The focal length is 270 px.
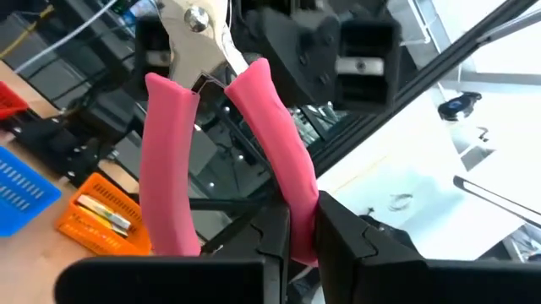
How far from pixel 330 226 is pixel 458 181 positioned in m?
3.489

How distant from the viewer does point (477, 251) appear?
289.9 centimetres

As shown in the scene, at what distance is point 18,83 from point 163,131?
69.7 centimetres

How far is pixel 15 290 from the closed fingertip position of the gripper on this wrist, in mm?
413

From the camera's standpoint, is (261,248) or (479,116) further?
(479,116)

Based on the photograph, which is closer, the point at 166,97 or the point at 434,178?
the point at 166,97

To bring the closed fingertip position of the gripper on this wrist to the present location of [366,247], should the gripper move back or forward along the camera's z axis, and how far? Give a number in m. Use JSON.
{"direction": "back", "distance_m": 0.047}

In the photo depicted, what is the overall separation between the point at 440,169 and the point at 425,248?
88.6cm

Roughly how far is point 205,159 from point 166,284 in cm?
117.3

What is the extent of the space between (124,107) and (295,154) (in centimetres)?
51.3

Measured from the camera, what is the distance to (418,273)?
40mm

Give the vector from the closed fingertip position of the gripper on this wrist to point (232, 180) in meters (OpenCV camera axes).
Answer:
(-0.602, 0.347, 3.832)

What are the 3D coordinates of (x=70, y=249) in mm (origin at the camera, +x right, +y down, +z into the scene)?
(-317, 148, 423)

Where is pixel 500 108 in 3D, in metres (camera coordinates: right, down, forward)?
(2.212, -0.451, 2.628)

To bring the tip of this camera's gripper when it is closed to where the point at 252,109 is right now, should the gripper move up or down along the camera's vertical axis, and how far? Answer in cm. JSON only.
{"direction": "up", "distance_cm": 3.4}

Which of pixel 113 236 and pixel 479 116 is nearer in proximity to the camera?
pixel 113 236

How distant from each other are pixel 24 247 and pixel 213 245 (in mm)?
330

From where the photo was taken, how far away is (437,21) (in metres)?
2.679

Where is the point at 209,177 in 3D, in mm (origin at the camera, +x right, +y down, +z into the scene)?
(-929, 333, 3974)

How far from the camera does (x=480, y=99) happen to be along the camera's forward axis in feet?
9.041

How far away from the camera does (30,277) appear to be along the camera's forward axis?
13.71 inches

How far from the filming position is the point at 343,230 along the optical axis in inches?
2.84

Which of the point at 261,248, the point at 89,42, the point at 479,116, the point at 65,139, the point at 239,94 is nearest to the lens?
the point at 261,248

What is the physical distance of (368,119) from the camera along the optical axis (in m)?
0.597

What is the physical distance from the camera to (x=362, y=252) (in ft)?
0.201

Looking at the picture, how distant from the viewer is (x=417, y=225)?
300.6cm

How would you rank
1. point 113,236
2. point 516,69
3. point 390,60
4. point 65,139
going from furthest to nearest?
point 516,69 → point 65,139 → point 113,236 → point 390,60
